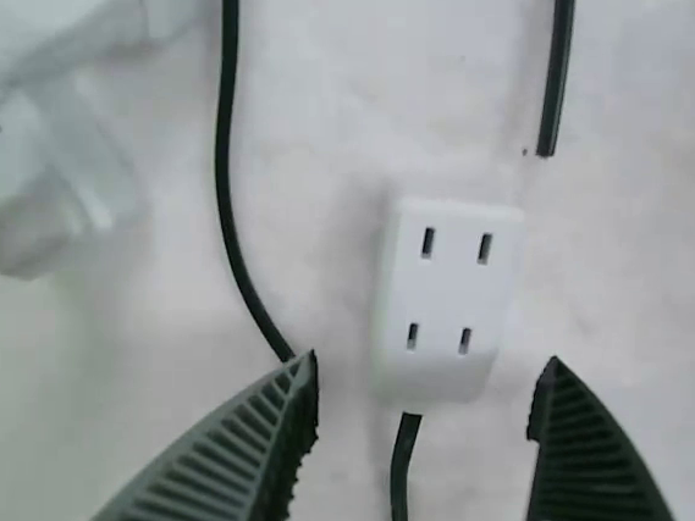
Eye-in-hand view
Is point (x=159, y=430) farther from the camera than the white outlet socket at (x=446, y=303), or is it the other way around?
For point (x=159, y=430) versus the white outlet socket at (x=446, y=303), the deeper object is point (x=159, y=430).
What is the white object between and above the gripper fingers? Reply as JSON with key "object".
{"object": "electrical outlet"}
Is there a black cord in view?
Yes, there is.
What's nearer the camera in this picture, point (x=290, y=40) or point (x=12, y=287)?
From the camera's viewpoint, the closer of point (x=290, y=40) and point (x=12, y=287) is point (x=290, y=40).
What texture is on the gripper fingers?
Parallel ridges
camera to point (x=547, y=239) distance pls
From the viewpoint of this photo, point (x=547, y=239) is 0.143 m away.
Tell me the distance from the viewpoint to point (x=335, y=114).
Seen from the camera, point (x=335, y=114) lies at a depth of 0.134 m.
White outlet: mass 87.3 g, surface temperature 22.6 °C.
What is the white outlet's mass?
The white outlet's mass is 87.3 g.
